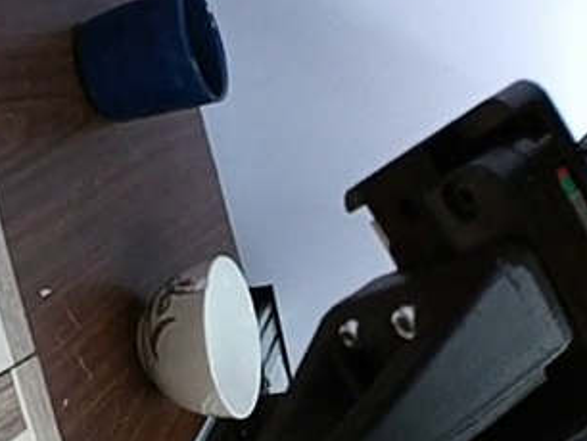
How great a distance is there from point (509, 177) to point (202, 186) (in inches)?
21.70

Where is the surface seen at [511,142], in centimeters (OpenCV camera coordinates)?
(4.1, -1.4, 11.6)

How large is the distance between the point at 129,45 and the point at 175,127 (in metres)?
0.186

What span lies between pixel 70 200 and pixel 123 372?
4.75 inches

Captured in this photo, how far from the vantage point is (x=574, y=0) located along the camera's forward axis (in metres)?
0.643

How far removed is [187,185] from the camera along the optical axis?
1.962 feet

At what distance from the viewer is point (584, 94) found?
0.668 metres

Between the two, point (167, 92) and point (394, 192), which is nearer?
point (394, 192)

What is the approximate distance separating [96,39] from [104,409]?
0.817 feet

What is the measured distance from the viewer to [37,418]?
0.272 m

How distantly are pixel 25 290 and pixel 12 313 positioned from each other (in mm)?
56

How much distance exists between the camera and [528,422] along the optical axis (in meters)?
0.121

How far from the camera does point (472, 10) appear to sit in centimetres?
66.4

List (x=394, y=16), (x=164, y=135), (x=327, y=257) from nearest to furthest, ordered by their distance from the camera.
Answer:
(x=164, y=135), (x=394, y=16), (x=327, y=257)

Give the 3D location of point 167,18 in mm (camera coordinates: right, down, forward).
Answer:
(-81, -134, 408)

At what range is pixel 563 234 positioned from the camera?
0.109m

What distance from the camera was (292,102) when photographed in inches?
28.09

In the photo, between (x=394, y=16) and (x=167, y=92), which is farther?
(x=394, y=16)

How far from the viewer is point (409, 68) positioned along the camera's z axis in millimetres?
689

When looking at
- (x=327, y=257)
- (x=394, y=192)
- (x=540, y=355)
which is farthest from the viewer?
(x=327, y=257)

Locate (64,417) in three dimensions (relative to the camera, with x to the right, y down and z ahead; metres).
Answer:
(-0.127, 0.111, 0.335)

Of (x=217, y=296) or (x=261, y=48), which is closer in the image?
(x=217, y=296)

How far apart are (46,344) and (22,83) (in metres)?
0.155
